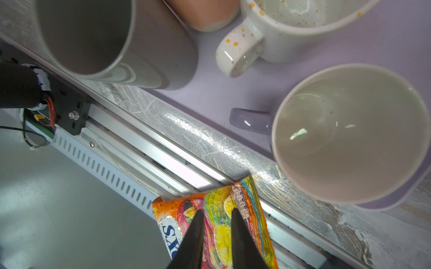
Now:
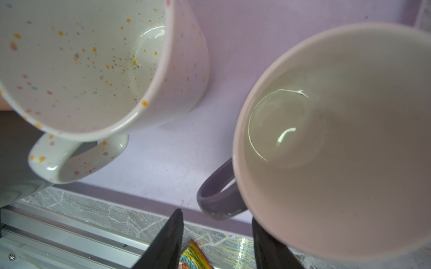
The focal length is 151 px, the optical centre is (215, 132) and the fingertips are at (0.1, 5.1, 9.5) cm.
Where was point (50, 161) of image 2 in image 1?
[240, 48]
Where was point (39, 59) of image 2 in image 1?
out of view
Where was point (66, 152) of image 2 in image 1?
[249, 45]
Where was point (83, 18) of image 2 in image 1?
out of view
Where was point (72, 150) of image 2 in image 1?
[252, 45]
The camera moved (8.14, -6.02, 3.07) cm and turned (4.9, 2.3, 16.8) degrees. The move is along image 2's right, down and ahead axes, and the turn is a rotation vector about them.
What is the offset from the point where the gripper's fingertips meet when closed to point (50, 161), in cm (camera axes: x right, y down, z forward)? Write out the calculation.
Same point in image 1: (240, 48)
Lens distortion: small
With the camera's turn undone = (240, 48) rotated by (-4.9, -2.3, -16.8) degrees = (211, 62)
Parallax in x = 211 - 50 = 161 px
Pixels from centre = 211 - 215 = -4 px
Depth = (focal length * move right - pixels from centre * move ahead) / parallax = (151 * 8.14 - (-4) * 3.07) / 161 = (1229.14 - (-12.28)) / 161 = 1241.42 / 161 = 7.7 cm
Right of the camera = (x - centre x) * depth / focal length = (50 - 215) * 7.7 / 151 = -8.4 cm
Down from the camera = (y - centre y) * depth / focal length = (161 - 132) * 7.7 / 151 = 1.5 cm
Offset = (right, down, depth) - fingertips = (-8.4, 1.5, 7.7) - (0.1, 5.1, 9.5) = (-8.5, -3.6, -1.8) cm
Between the fingers? no
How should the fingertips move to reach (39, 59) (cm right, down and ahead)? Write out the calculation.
Same point in image 1: out of view, so can't triangulate
Depth ~ 8.0 cm
Right of the camera ~ -9.3 cm
Down from the camera ~ -3.6 cm
Offset = (right, down, depth) - fingertips = (-9.3, -3.6, 8.0) - (0.1, 5.1, 9.5) = (-9.4, -8.7, -1.5) cm
Between the fingers? no
